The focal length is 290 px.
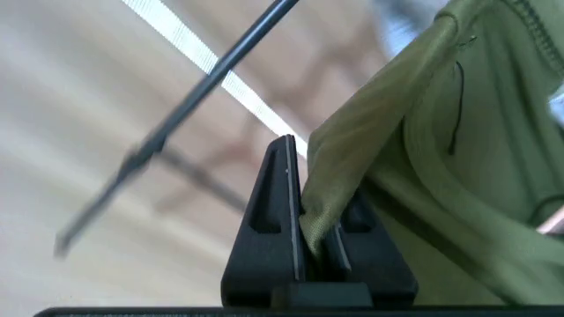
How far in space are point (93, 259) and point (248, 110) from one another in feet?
2.04

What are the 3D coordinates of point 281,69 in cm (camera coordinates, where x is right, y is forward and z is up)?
(-0.5, 68.1, 21.1)

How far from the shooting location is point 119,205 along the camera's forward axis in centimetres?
72.2

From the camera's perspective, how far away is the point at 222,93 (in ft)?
2.09

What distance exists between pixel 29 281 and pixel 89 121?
0.55 m

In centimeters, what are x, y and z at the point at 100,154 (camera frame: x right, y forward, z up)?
(-41.8, 64.5, 0.8)

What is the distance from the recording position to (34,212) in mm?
687

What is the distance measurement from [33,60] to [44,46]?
0.04m

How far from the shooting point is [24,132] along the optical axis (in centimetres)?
58.0

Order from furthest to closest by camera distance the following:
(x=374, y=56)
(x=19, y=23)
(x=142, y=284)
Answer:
(x=142, y=284)
(x=374, y=56)
(x=19, y=23)

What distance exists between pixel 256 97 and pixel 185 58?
6.60 inches

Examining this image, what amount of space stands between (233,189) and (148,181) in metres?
0.21

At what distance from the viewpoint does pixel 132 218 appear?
29.89 inches

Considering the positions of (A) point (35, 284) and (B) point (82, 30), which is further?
(A) point (35, 284)

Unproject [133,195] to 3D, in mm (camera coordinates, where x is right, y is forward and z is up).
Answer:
(-377, 714, -95)

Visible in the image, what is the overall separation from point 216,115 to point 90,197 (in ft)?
1.22

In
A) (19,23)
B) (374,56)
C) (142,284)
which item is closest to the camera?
(19,23)

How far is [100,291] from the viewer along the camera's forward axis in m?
0.87

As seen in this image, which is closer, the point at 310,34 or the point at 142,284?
the point at 310,34

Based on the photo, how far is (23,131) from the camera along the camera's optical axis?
0.58 meters

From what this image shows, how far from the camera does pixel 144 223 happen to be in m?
0.78

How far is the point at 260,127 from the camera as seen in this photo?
2.304ft

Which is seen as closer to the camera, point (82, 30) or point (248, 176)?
point (82, 30)
